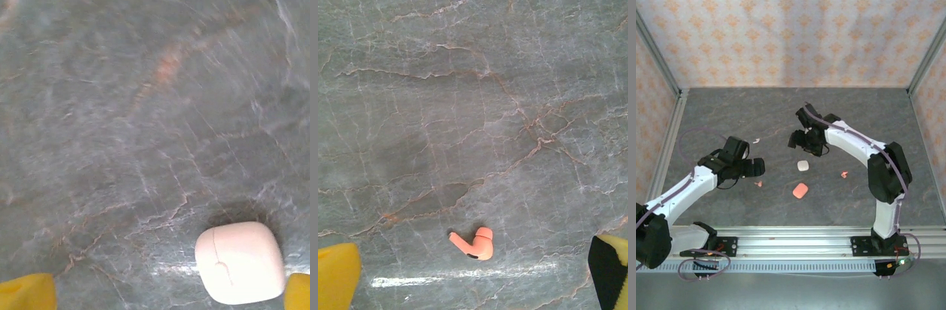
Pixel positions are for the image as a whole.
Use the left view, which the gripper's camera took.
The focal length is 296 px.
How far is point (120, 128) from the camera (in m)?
0.179
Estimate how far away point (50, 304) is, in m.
0.089
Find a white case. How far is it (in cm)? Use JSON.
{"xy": [240, 261], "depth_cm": 15.2}
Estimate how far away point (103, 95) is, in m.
0.177
